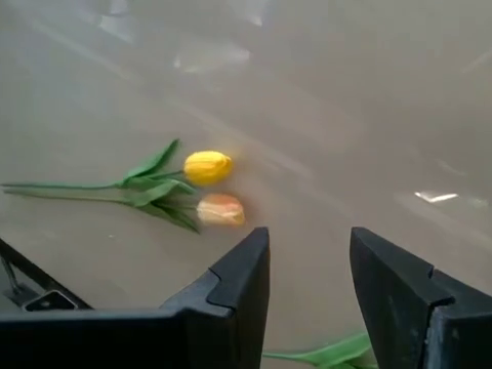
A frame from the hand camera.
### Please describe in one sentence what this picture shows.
The picture shows a yellow tulip and a pale orange tulip lying side by side on a shiny greyish-brown surface, with black gripper fingers in the foreground and more green leaves partly visible at the bottom edge.

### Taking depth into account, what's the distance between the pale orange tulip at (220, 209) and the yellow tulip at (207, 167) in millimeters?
42

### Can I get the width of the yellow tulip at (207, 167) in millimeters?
33

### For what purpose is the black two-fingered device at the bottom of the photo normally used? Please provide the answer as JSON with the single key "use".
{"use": "grasping and holding objects"}

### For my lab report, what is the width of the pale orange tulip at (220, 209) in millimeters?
29

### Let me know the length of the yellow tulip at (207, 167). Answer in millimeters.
47

